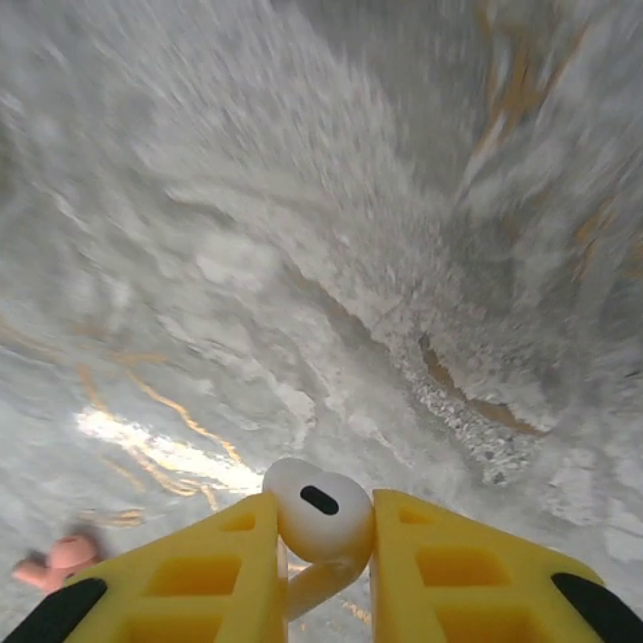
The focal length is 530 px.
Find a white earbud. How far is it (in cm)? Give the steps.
Location: (318, 507)
Opposite edges: (311, 464), (336, 591)
Size in the image = sqrt((336 - 311)**2 + (591 - 464)**2) = 129 px
True size ~ 2.2 cm
Depth = focal length * true size / size in the image = 530 * 2.2 / 129 = 9.0 cm
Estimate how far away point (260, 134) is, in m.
0.139
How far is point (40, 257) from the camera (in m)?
0.158
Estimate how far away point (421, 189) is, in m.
0.132
